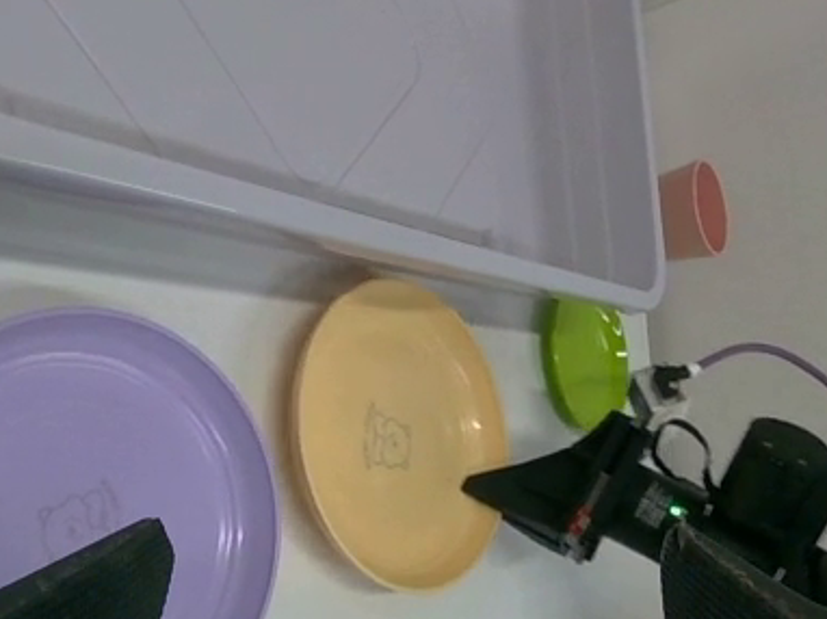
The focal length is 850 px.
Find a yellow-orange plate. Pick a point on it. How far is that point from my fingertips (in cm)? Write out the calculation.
Where the fingertips would meet: pixel (409, 533), depth ≈ 14.9 cm
Yellow-orange plate: pixel (397, 407), depth ≈ 56.9 cm
Forward = object depth − fingertip depth = 56.9 − 14.9 = 42.0 cm
Right of the fingertips ≈ -2.5 cm
Down from the fingertips ≈ -3.7 cm
Straight-line distance = √(forward² + right² + down²) = √(42.0² + (-2.5)² + (-3.7)²) = 42.2 cm
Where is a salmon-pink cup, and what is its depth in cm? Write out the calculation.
Position in the image: (691, 191)
Edges: (689, 166), (699, 256)
Size in the image = √((699 − 689)² + (256 − 166)²) = 91 px
True size ≈ 7.9 cm
Distance from the camera = focal length × true size / size in the image = 850 × 7.9 / 91 = 73.8 cm
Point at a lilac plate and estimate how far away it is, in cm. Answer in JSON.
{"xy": [70, 425], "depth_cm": 38.5}
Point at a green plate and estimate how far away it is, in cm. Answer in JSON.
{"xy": [581, 334], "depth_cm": 79.2}
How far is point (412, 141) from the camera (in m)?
0.61
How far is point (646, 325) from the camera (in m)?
0.95
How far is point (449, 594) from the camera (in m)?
0.61
